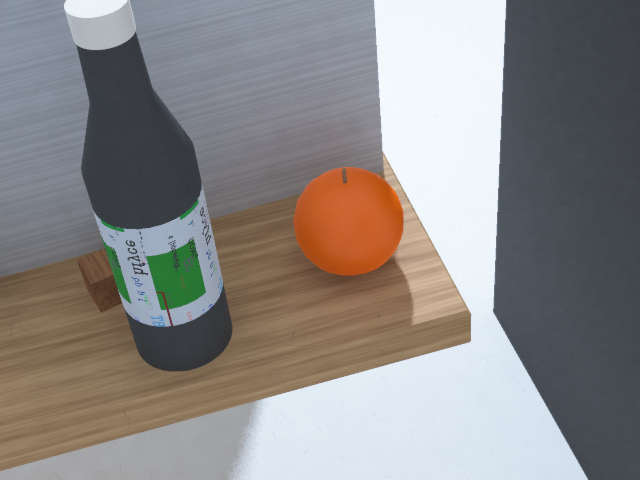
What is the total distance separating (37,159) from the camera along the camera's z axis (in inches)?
24.92

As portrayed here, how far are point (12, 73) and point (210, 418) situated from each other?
100.3 centimetres

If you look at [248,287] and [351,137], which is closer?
[248,287]

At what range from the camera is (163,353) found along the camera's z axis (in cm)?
59.8

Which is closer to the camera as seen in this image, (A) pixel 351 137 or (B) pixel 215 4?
(B) pixel 215 4

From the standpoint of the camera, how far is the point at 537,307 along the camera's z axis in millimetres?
1421

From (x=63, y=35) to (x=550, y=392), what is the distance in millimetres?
1047

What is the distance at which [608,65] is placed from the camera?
1.031 meters

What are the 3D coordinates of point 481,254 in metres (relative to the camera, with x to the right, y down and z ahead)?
(0.274, 0.025, 1.731)

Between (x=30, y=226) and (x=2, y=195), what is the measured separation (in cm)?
3.1

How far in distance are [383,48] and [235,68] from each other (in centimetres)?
163.0

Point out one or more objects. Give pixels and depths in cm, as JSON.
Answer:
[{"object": "bottle", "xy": [147, 197], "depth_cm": 51.7}]

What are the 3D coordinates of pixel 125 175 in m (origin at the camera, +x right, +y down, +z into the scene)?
(-0.097, -0.032, 0.510)

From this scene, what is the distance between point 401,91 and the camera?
2.101 meters

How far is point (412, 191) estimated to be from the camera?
1867 millimetres

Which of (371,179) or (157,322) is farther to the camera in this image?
(371,179)

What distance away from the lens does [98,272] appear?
0.639 metres

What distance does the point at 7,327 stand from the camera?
0.647 metres
